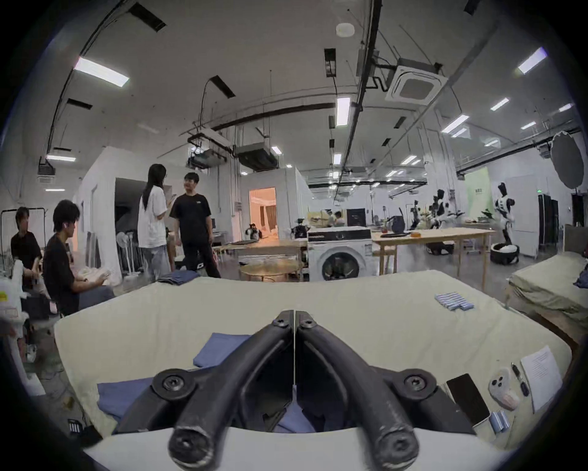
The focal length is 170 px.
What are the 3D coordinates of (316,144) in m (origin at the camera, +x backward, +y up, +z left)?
(-8.581, 4.932, -1.221)

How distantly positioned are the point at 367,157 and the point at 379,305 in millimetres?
10097

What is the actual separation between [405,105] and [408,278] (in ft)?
24.643

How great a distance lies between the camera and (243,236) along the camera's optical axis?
22.633 feet

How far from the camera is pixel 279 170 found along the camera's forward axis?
6.621 meters

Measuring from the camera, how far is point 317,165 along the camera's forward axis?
8.999 meters

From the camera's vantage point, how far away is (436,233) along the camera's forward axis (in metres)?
1.530

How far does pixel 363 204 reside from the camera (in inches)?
325.07

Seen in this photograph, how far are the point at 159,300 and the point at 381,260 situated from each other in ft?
5.880

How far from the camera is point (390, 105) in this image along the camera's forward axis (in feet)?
15.938

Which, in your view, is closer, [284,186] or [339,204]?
[284,186]

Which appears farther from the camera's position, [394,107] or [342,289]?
[394,107]

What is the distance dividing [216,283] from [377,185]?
8.932m

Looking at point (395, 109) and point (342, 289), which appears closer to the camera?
point (342, 289)

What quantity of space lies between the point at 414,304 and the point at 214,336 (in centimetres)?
80.5

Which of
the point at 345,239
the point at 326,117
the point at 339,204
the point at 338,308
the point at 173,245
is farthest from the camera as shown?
the point at 339,204

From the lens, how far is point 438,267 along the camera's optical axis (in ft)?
8.128

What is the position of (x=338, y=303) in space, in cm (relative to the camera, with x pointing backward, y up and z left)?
(-74.4, -31.0, -20.6)

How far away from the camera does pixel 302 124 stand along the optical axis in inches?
268.59

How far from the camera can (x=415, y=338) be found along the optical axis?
0.399 m

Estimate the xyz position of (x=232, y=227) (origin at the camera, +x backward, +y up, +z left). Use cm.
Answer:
(-632.2, 30.3, 230.6)

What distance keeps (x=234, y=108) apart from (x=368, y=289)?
6.958m

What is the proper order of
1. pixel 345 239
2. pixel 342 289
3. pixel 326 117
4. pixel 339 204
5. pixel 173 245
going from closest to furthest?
pixel 342 289, pixel 345 239, pixel 173 245, pixel 326 117, pixel 339 204
